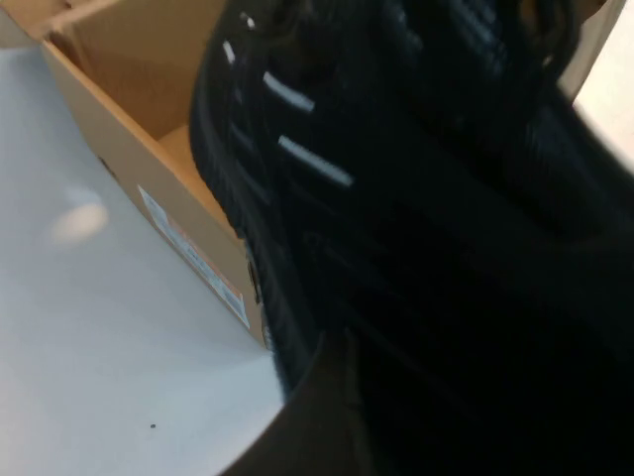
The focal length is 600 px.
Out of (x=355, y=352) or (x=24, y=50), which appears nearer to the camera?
(x=355, y=352)

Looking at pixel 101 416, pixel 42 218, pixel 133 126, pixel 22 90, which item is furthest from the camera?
pixel 22 90

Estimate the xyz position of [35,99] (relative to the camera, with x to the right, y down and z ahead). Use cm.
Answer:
(-24.0, -13.1, 52.4)

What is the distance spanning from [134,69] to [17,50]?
0.20 metres

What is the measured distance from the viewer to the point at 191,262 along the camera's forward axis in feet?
1.33

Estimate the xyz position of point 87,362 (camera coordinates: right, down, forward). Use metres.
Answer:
(-0.147, 0.072, 0.395)

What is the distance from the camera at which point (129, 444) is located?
367mm

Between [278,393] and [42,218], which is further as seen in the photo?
[42,218]

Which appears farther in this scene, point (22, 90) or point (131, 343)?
point (22, 90)

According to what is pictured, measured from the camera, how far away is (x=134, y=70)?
17.06 inches

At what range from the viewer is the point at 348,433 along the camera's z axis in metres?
0.07

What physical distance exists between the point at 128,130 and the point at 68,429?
18.7 cm

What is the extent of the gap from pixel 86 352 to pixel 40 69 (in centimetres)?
28.7

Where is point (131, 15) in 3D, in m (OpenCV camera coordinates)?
(-0.120, -0.156, 0.400)

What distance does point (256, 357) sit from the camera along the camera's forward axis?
39.4 cm

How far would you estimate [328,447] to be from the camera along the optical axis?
70 millimetres

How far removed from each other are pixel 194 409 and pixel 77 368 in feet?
0.27

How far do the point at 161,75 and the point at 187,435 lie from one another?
0.26m

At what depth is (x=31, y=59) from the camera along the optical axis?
550 millimetres

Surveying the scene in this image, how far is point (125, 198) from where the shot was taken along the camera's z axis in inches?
18.28

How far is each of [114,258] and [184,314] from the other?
0.237 ft

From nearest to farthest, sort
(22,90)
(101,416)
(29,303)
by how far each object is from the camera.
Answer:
(101,416) < (29,303) < (22,90)

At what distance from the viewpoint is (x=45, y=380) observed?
1.277 feet
